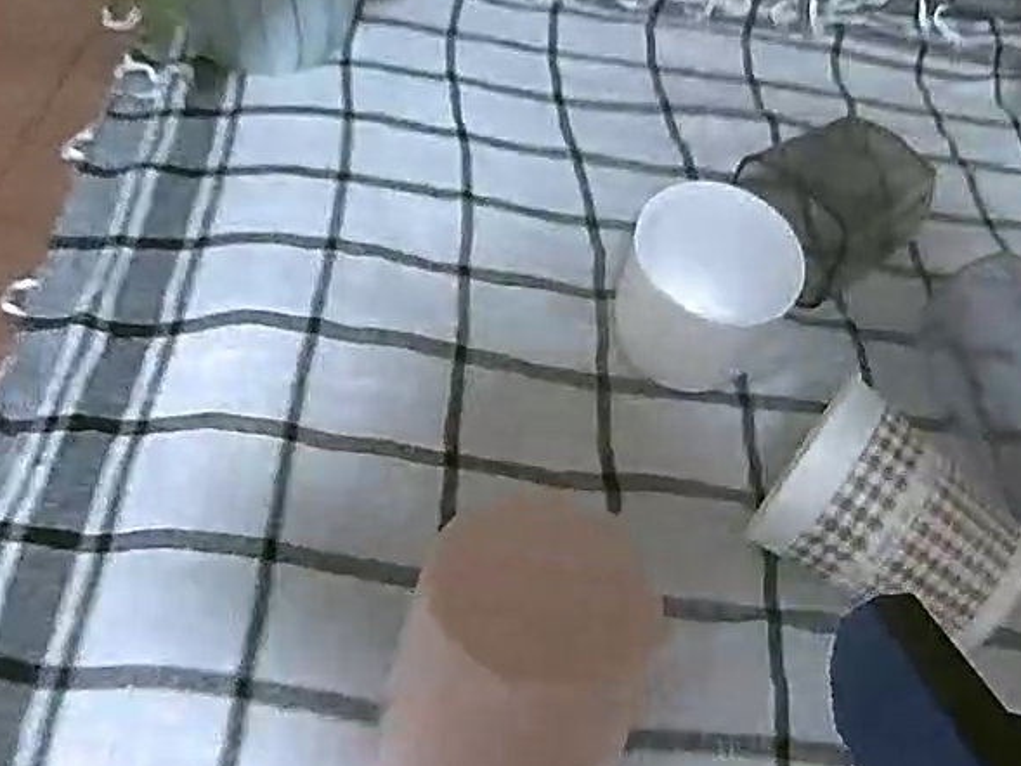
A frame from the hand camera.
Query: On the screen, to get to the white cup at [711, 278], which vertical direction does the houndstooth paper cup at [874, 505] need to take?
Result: Up
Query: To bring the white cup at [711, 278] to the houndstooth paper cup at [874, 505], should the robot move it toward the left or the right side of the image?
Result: Right
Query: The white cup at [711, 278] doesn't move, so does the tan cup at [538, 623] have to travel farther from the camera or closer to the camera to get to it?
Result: Farther
